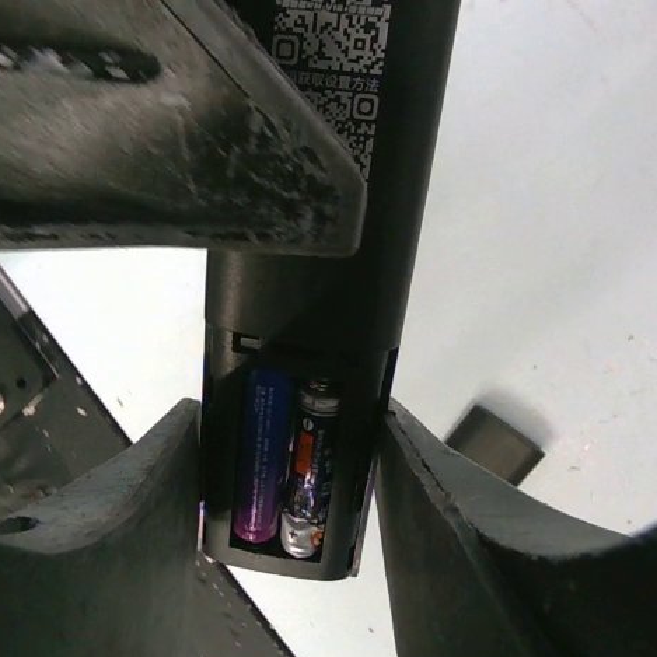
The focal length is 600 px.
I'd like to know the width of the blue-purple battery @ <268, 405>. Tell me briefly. Around 0.4 in across.
